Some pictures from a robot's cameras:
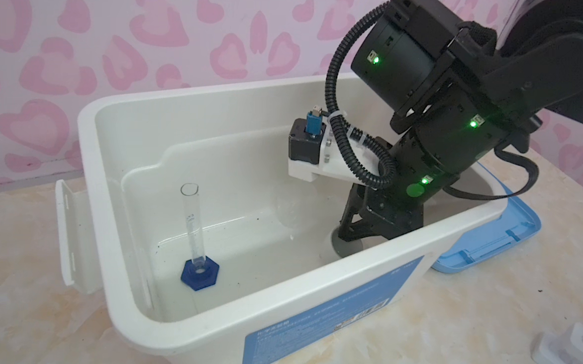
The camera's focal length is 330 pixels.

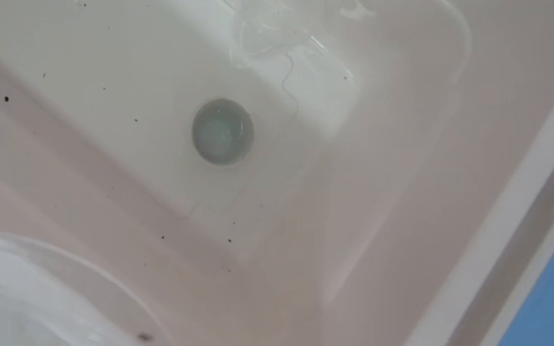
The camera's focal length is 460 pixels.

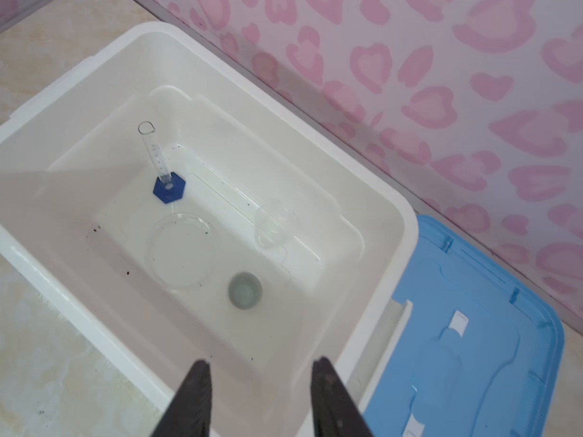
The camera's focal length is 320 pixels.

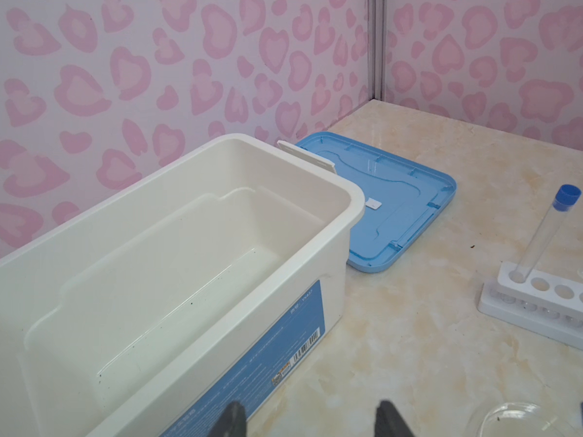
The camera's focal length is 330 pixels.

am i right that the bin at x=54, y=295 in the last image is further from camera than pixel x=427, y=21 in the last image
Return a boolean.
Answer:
false
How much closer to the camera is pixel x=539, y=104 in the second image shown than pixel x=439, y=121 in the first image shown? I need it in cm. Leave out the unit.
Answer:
5.7
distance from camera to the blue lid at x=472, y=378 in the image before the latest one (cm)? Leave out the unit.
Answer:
43.7
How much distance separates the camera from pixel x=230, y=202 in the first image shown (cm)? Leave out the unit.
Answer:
43.1
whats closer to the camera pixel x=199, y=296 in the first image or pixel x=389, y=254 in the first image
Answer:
pixel x=389, y=254 in the first image
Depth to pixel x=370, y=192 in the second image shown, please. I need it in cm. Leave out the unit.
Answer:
25.3
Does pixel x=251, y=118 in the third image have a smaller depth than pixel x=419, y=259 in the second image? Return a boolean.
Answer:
false
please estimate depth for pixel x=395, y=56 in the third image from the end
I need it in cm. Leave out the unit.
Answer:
30.4
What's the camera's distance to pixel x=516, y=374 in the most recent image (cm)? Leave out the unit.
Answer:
32.6
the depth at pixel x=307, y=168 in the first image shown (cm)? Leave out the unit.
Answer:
32.1
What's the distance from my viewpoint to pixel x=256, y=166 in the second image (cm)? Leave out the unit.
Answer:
33.1
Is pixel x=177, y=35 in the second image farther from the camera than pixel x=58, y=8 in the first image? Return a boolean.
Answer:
false
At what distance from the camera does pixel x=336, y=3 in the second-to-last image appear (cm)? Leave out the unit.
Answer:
37.3
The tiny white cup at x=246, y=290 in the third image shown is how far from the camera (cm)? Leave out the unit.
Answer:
40.5
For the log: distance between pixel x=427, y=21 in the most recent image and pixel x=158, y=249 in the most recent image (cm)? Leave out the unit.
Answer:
70.2
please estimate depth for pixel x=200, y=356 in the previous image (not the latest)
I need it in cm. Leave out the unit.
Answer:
37.1
